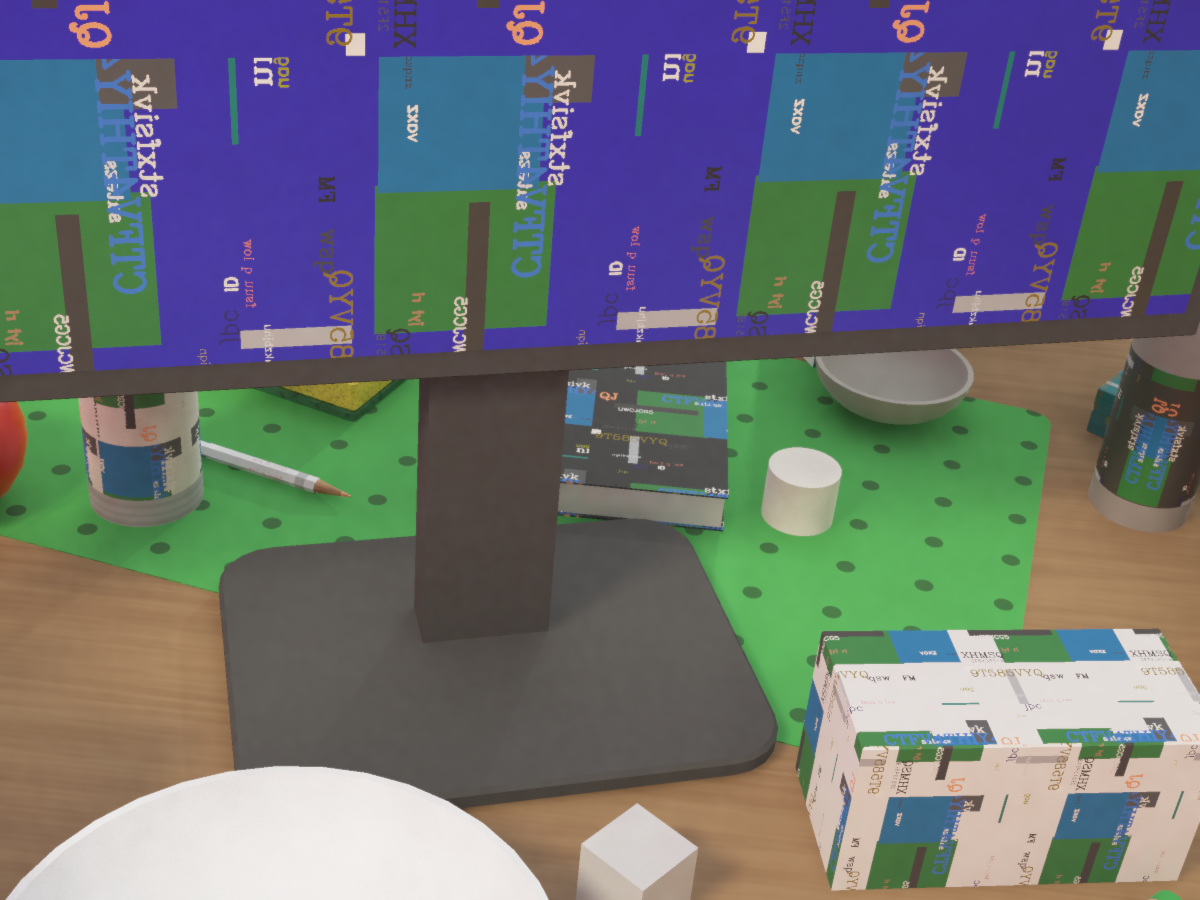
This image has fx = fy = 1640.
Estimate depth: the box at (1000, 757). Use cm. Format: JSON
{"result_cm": 58.6}
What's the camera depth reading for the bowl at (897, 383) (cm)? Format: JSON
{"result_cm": 93.5}
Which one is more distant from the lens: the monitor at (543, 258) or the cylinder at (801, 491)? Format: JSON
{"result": "cylinder"}
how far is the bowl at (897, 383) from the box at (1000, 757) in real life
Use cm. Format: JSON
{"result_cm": 38.0}
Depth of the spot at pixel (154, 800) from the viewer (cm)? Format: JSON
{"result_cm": 55.5}
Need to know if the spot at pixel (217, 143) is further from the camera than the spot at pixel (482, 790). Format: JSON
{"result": false}
